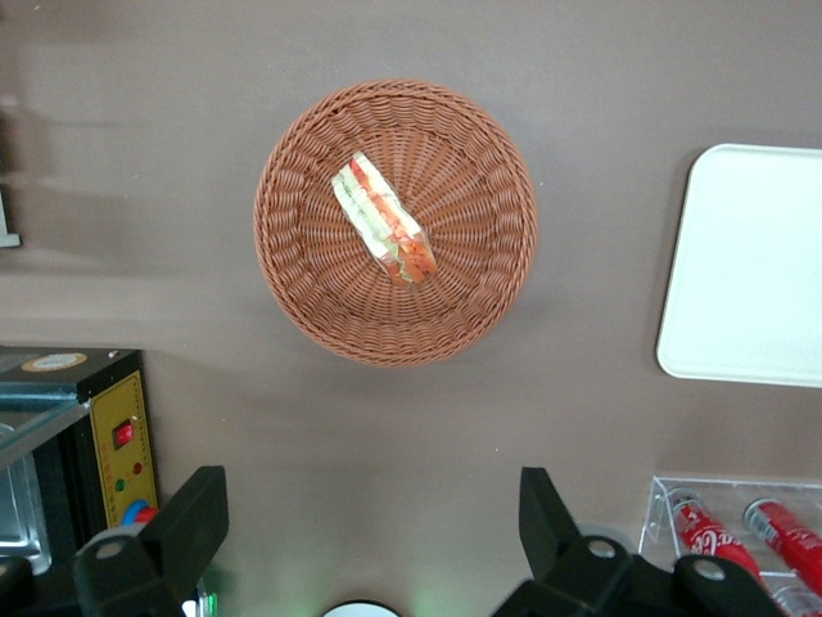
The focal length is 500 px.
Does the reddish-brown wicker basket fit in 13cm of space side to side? Nope
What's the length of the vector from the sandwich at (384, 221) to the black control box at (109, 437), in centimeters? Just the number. 39.3
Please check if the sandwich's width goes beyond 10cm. Nope
